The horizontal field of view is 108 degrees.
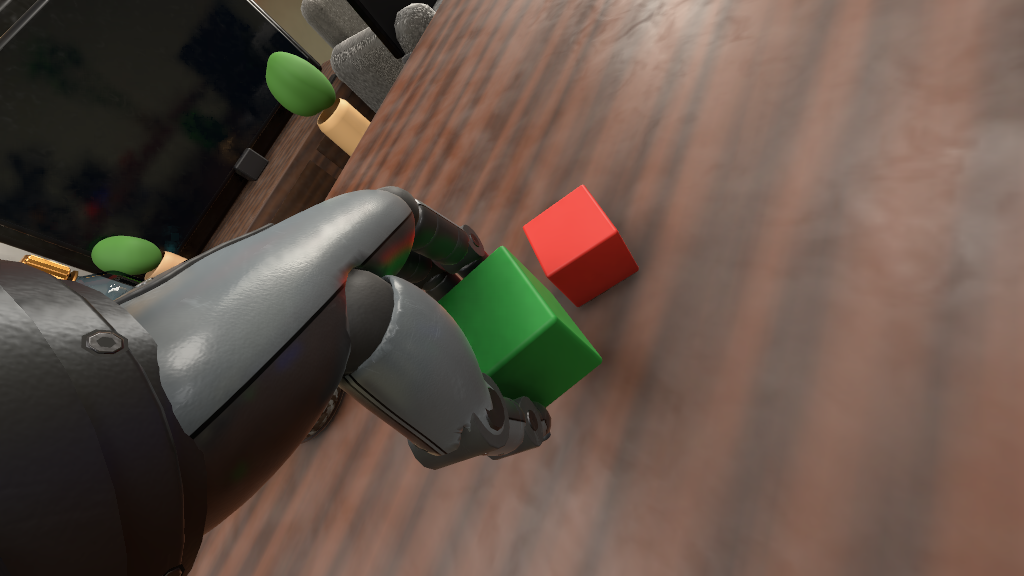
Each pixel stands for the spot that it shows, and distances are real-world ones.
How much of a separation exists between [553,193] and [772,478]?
24.6 cm

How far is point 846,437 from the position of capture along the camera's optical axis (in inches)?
6.51

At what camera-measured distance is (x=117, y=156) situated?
4.706ft

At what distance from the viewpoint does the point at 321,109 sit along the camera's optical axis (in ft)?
4.449

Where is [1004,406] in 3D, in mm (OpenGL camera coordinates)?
(192, -46, -146)

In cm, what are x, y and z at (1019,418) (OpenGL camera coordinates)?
(19.4, -5.0, -14.3)

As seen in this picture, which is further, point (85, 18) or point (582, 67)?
point (85, 18)

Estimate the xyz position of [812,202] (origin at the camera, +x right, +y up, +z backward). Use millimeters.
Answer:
(172, 49, -214)

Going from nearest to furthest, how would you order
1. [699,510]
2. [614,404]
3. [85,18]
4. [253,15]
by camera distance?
[699,510] → [614,404] → [85,18] → [253,15]

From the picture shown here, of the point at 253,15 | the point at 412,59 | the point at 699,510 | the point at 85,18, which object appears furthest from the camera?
the point at 253,15

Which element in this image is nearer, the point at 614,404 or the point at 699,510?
the point at 699,510

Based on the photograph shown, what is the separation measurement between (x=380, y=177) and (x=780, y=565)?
1.781 ft

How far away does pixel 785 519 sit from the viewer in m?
0.164

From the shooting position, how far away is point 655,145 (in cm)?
29.2

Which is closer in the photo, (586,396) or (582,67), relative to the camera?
(586,396)

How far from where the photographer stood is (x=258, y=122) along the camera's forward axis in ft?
5.800

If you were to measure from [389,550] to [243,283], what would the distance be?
0.273m

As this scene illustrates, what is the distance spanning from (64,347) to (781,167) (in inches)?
11.82

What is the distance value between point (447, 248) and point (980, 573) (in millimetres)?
227

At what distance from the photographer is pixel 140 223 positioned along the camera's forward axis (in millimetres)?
1508

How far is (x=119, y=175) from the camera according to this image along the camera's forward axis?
56.89 inches

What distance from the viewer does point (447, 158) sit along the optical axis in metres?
0.449

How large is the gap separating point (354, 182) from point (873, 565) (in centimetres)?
62.1
